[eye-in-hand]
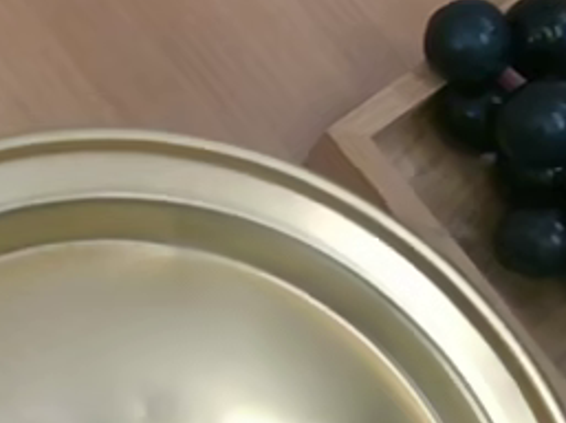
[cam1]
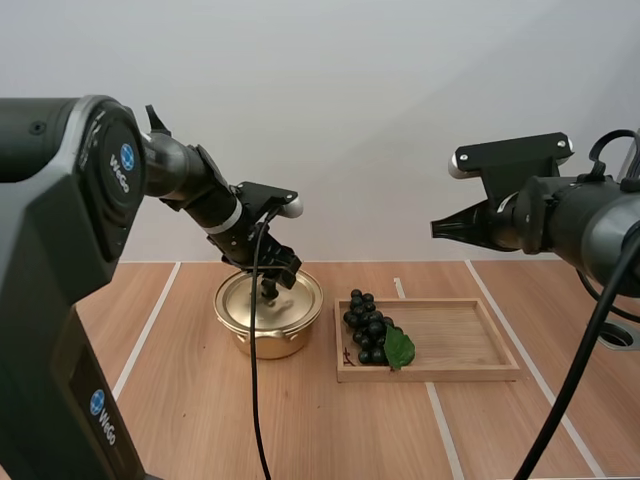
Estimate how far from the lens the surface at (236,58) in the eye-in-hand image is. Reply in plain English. Roughly 0.244 m from the viewpoint.
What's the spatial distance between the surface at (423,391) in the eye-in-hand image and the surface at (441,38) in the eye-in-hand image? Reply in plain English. Roughly 0.094 m.
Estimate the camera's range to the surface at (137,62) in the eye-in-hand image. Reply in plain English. I'd say 0.238 m.
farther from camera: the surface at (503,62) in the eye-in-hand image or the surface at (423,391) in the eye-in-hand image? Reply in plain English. That's the surface at (503,62) in the eye-in-hand image.
